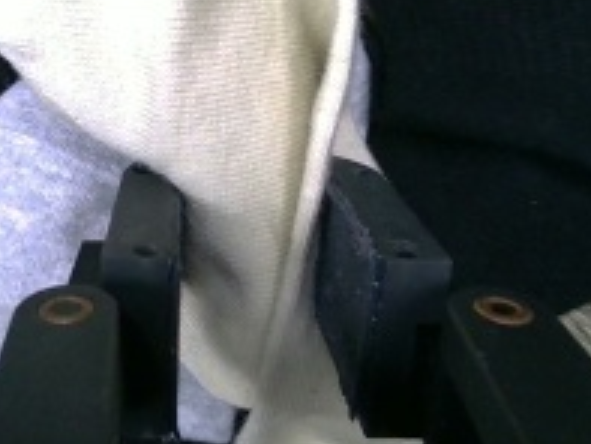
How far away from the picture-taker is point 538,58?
0.471 ft

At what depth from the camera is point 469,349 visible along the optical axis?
71mm

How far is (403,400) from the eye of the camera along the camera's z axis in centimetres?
8.3

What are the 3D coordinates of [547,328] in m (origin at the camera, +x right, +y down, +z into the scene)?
(0.026, 0.011, 0.075)

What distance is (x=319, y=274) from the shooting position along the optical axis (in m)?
0.096

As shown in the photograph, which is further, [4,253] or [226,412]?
[226,412]

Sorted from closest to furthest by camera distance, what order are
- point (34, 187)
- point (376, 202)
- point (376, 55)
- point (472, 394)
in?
point (472, 394) → point (376, 202) → point (34, 187) → point (376, 55)

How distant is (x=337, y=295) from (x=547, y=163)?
0.079 m

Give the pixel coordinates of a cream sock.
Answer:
(184, 64)

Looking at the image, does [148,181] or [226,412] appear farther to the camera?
[226,412]

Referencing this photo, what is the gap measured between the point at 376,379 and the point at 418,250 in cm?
1.6

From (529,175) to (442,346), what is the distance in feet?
0.276

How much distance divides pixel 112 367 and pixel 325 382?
0.051 metres

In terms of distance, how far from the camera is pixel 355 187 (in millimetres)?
93

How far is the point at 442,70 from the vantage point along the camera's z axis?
0.142 m

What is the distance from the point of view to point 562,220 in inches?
6.07

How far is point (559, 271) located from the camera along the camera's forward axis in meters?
0.158

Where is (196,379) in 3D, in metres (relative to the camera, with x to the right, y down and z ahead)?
(-0.021, 0.033, 0.137)
